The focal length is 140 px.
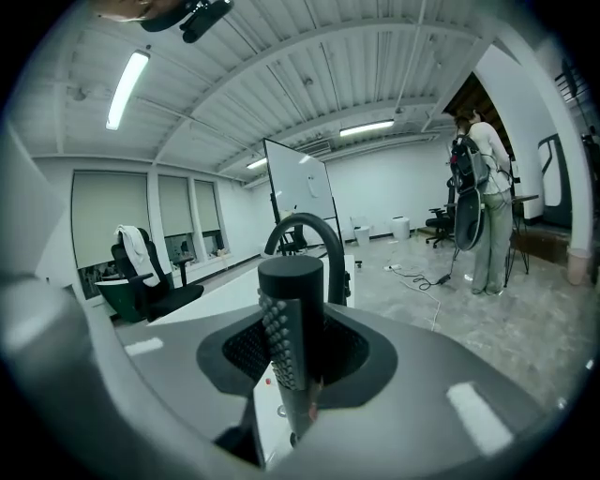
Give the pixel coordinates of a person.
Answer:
[496,225]

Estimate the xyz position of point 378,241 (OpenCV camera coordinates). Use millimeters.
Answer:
(1995, 175, 3453)

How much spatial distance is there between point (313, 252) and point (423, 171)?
3824 millimetres

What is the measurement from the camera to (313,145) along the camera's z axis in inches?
129.78

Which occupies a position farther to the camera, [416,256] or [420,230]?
[420,230]

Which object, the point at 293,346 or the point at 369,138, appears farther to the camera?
the point at 369,138

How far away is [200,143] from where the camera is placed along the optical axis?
229.0 cm

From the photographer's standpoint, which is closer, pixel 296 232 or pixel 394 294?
pixel 394 294

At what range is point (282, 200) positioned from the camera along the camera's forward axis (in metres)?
1.28

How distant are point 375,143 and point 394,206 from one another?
1.77 meters

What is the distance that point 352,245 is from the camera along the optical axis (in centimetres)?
364.2

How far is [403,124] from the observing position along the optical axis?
255.5 cm

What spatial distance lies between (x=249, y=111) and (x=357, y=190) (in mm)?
3216

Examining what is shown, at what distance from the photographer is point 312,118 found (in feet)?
7.97

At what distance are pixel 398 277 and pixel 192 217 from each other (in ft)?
13.81

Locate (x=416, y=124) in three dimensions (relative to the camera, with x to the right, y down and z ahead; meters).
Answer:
(2.938, -2.833, 2.470)

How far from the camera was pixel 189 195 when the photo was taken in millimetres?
2909

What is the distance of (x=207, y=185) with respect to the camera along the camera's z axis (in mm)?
3514
